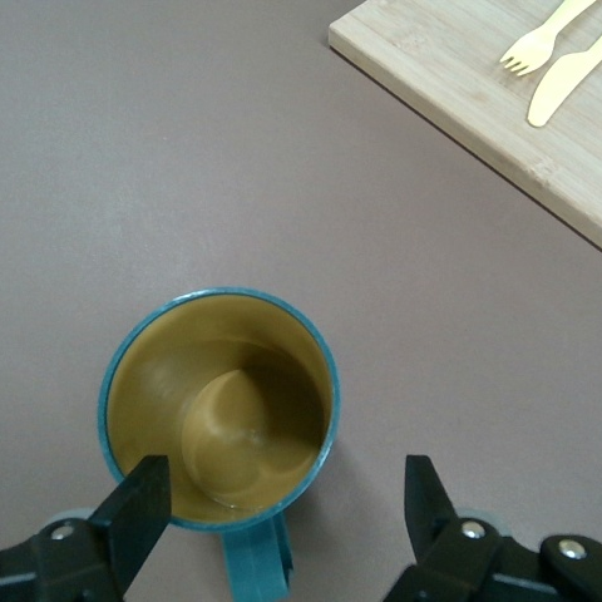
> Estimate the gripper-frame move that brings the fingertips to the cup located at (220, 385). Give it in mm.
left 39, up 15 and forward 84
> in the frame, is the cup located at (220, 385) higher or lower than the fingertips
higher
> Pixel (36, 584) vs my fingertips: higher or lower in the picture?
lower
